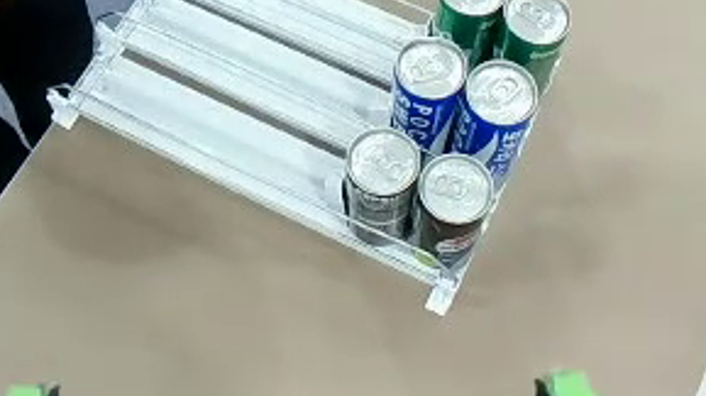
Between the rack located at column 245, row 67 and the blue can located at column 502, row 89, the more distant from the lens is the rack.
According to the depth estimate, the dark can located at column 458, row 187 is 593mm from the camera.
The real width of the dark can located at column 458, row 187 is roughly 49mm.
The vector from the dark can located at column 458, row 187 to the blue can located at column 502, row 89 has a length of 76mm.
